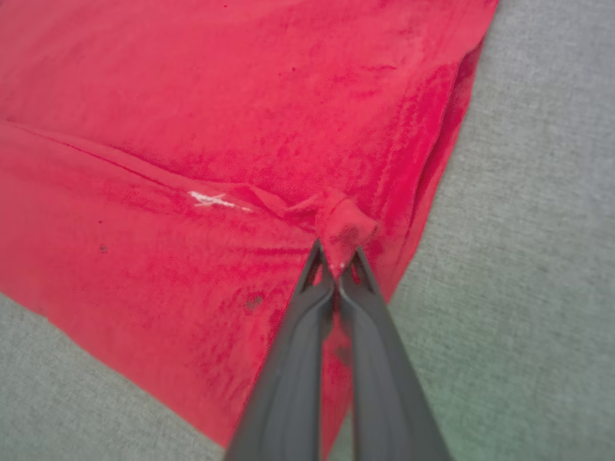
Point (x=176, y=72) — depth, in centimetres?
16.9 centimetres, roughly.

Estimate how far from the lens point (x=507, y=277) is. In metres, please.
0.104 metres or so.

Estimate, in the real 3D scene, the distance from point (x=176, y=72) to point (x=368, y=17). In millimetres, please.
The distance is about 103 millimetres.

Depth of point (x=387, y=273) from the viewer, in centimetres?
11.2 centimetres, roughly.

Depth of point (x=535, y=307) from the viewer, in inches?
It's roughly 3.9 inches from the lens.

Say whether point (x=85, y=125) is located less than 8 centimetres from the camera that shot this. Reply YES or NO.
NO.

